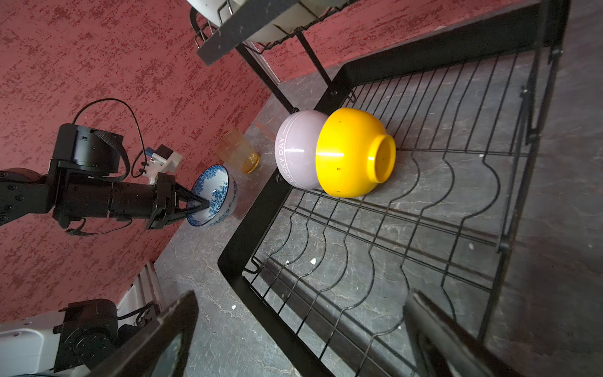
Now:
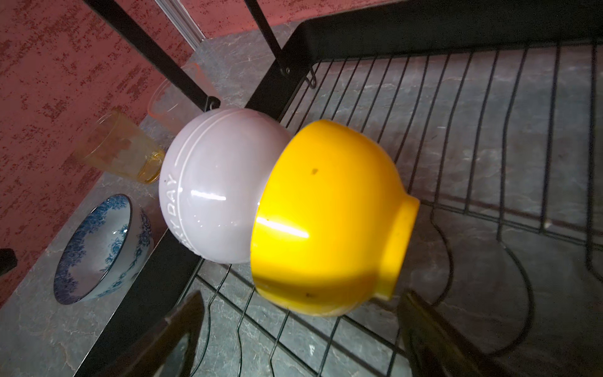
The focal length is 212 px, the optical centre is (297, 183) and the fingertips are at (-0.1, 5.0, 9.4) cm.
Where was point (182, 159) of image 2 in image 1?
[285, 133]
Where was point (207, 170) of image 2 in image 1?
[295, 138]
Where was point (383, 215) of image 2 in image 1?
[368, 140]
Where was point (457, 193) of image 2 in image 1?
[435, 147]
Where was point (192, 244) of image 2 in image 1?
[291, 174]
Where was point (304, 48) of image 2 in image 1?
[346, 78]
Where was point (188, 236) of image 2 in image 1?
[289, 170]
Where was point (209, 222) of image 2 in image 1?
[297, 163]
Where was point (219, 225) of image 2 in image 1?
[301, 164]
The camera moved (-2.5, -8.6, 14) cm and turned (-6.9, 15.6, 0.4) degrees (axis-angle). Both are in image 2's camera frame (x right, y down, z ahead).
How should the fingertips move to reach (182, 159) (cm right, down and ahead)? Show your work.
Same point in image 1: (285, 133)
Lens distortion: small, but non-square pixels can throw off triangulation
Depth: about 12.5 cm
Right of the camera = (x - centre x) * depth / focal length = (182 - 297) * 12.5 / 212 = -6.8 cm
Down from the camera = (y - centre y) * depth / focal length = (159 - 183) * 12.5 / 212 = -1.4 cm
From the fingertips = (right, down, depth) - fingertips = (-6.8, -1.4, 12.5) - (-0.1, 5.0, 9.4) = (-6.7, -6.4, 3.1) cm
Between the fingers? no
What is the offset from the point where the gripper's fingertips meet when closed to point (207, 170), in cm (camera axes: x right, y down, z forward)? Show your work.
Same point in image 1: (295, 138)
Lens distortion: small, but non-square pixels can throw off triangulation
Depth: about 11.9 cm
Right of the camera = (x - centre x) * depth / focal length = (207 - 297) * 11.9 / 212 = -5.1 cm
Down from the camera = (y - centre y) * depth / focal length = (170 - 183) * 11.9 / 212 = -0.7 cm
From the fingertips = (right, down, depth) - fingertips = (-5.1, -0.7, 11.9) - (-0.1, 5.0, 9.4) = (-5.0, -5.7, 2.5) cm
Between the fingers? no
